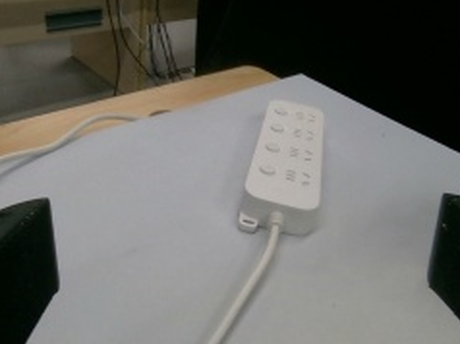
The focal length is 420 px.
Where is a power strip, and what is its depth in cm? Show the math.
Location: (283, 184)
Edges: (253, 163), (319, 176)
Size in the image = sqrt((319 - 253)**2 + (176 - 163)**2) = 67 px
Actual size ~ 6.3 cm
Depth = focal length * actual size / size in the image = 420 * 6.3 / 67 = 39.5 cm
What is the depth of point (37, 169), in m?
0.407
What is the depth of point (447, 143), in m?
0.997
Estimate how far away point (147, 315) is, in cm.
29.3
